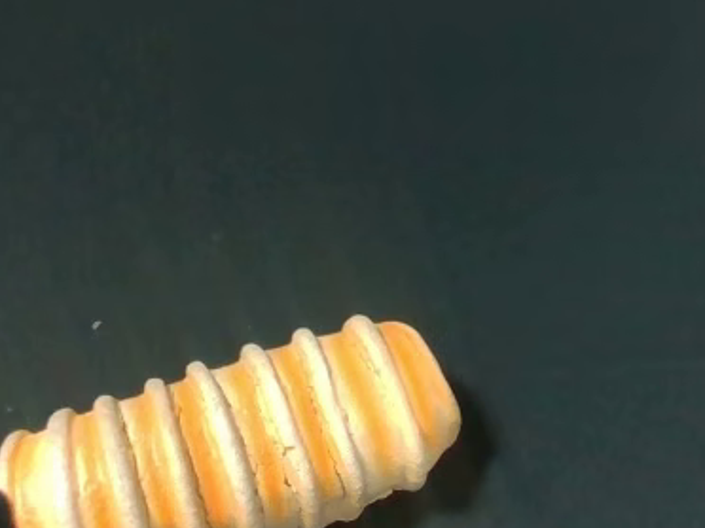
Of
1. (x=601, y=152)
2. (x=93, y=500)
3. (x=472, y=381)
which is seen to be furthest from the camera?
(x=601, y=152)

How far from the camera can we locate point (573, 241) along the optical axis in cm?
45.7

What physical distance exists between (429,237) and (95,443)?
16.2 centimetres

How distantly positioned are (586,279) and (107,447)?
7.71 inches

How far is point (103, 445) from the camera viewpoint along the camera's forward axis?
0.35 meters

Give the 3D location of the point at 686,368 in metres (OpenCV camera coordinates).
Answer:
(0.124, 0.039, 0.419)

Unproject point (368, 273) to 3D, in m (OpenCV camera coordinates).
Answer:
(0.006, 0.004, 0.446)

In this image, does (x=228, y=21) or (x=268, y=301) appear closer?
(x=268, y=301)

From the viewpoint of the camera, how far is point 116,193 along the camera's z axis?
0.47 meters

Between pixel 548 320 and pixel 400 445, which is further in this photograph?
pixel 548 320

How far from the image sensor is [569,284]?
0.44 m

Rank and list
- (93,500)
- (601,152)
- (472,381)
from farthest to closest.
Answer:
(601,152) → (472,381) → (93,500)

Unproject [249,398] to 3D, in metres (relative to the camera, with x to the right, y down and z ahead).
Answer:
(-0.033, 0.043, 0.370)

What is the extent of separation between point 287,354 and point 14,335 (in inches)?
4.33

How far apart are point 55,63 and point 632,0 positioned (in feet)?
0.90

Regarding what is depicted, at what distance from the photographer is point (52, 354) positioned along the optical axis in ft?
1.39

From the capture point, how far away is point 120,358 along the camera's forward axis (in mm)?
421

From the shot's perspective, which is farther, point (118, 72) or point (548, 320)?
point (118, 72)

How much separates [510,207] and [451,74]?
0.08m

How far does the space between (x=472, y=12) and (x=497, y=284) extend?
16.5 centimetres

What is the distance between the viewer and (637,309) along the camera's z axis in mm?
436

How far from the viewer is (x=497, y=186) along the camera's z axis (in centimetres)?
47.5

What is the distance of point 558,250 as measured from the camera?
1.488 ft
